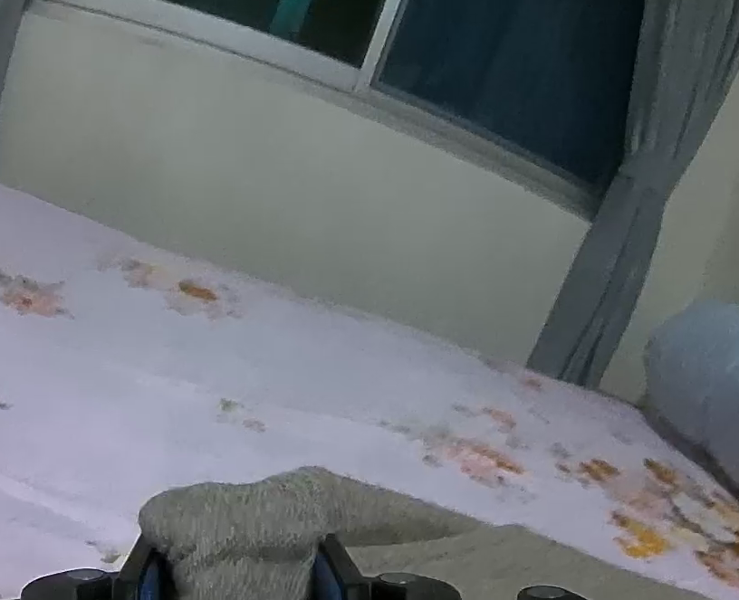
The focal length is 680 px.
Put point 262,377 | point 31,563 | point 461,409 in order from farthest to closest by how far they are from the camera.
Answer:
point 461,409, point 262,377, point 31,563

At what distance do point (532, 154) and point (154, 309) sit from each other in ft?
4.468

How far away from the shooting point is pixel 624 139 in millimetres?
1825

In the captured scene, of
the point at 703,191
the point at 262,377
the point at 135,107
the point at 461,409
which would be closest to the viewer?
the point at 262,377

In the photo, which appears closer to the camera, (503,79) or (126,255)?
(126,255)

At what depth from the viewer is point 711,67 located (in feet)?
5.699

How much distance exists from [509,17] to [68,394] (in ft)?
5.365

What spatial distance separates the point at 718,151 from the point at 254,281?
161.4 cm

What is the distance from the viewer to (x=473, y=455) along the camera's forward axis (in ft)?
2.233

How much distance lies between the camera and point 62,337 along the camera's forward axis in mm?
554

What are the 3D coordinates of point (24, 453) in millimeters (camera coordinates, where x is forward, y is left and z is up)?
(357, 201, -88)

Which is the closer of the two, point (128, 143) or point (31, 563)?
point (31, 563)

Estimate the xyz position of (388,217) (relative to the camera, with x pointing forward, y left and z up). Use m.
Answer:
(1.686, -0.051, 0.204)

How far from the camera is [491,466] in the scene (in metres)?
0.675

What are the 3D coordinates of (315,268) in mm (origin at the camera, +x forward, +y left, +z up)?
(1650, 129, 77)

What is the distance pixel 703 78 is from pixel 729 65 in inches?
6.10

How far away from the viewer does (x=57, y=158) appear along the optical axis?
1.411 metres

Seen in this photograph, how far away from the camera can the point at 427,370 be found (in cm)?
94.3

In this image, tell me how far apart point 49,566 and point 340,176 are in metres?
1.417

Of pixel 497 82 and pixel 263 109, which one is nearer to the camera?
pixel 263 109

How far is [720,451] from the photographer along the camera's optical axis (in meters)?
1.124

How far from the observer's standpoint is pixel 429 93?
1709 millimetres

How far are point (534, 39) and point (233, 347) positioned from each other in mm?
1437
